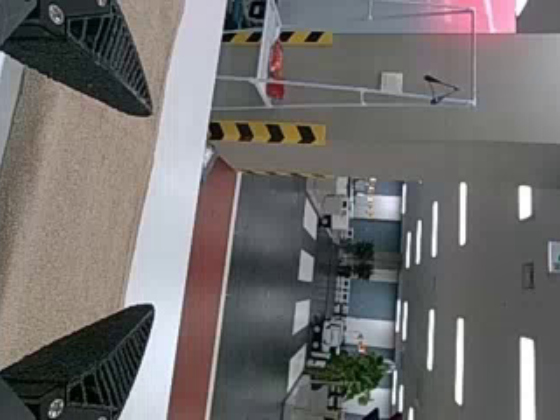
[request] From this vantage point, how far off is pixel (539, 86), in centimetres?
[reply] I'd say 196.7 cm.
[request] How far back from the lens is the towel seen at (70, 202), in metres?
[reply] 0.323 m, roughly.
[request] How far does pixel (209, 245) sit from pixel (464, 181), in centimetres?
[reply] That's roughly 190.9 cm.
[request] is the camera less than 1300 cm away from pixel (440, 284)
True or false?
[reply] true
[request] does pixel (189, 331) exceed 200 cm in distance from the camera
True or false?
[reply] true
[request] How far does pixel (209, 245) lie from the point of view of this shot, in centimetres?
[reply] Somewhere near 285.9 cm.
